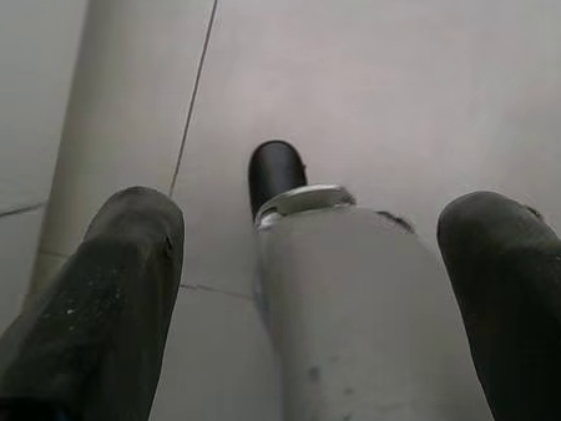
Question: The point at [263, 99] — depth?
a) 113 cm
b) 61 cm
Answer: b

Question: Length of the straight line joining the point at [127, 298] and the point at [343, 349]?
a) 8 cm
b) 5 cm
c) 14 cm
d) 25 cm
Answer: a

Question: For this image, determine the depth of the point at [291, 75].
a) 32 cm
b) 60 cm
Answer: b

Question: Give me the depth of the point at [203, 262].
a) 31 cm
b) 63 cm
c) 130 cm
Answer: b

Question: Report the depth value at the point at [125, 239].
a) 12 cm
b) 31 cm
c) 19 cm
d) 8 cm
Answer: d

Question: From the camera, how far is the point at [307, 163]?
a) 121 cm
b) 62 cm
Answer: b

